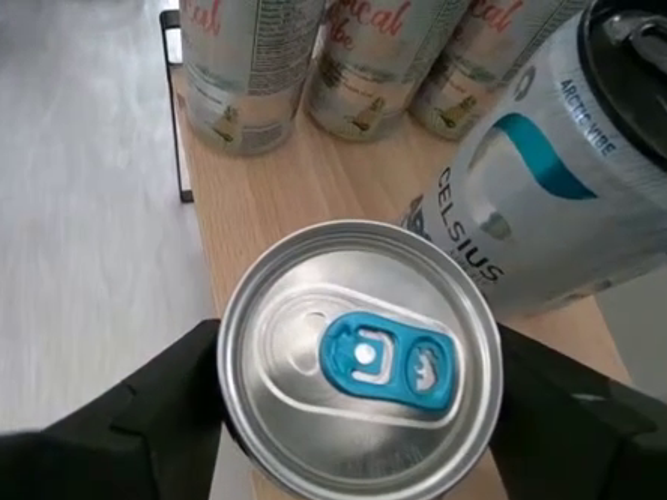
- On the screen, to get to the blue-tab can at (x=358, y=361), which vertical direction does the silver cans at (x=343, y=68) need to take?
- Down
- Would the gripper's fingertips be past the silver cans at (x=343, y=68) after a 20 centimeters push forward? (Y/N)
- Y
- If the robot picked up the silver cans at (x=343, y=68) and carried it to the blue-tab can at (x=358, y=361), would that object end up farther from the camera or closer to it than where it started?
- Closer
